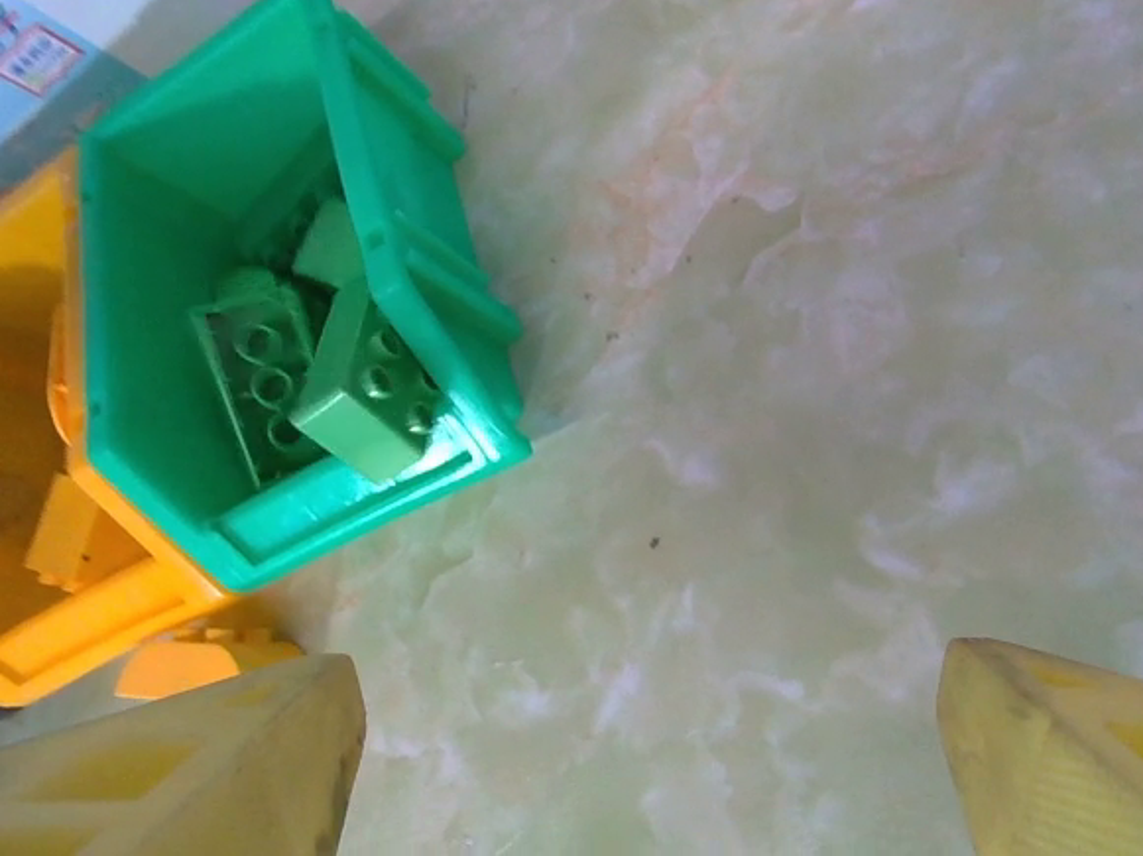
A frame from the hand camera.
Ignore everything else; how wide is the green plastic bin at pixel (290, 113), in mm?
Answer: 139 mm
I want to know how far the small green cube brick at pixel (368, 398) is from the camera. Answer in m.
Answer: 0.202 m
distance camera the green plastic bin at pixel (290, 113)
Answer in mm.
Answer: 299 mm
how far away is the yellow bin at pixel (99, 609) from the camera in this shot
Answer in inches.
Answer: 10.6 in
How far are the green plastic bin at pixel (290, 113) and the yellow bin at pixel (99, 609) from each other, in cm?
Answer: 19.7 cm
